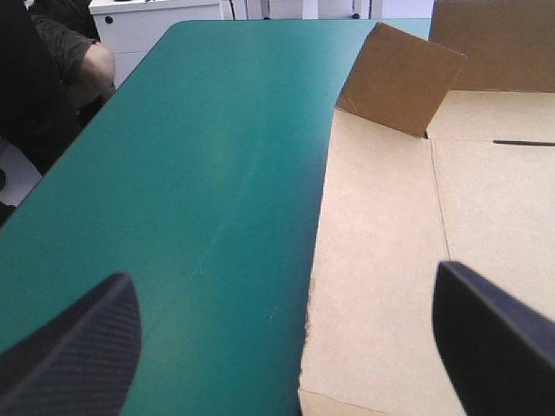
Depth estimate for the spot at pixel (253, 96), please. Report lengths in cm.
54.4
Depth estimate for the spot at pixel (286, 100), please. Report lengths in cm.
53.4
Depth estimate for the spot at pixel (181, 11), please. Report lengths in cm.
141.5
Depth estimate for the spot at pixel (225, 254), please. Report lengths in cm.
35.3
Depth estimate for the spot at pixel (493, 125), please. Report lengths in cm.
46.9
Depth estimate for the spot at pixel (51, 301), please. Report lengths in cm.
32.8
